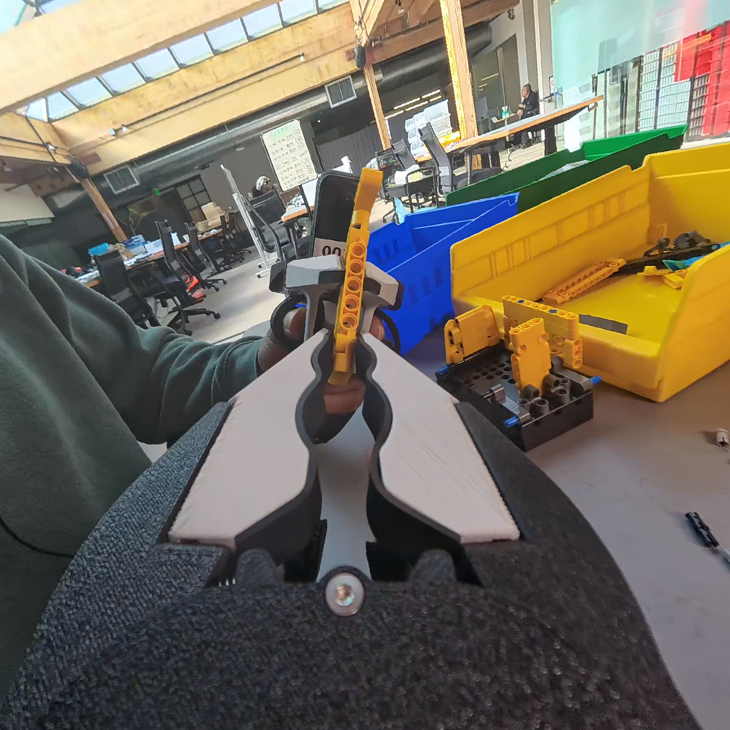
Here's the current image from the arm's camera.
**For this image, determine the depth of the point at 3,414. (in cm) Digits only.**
20.4

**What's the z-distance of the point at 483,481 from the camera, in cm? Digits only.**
7.5

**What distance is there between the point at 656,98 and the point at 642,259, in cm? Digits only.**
545.0

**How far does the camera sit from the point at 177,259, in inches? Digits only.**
137.8

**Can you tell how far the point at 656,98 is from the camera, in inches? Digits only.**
160.0

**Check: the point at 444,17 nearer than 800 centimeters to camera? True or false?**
True.

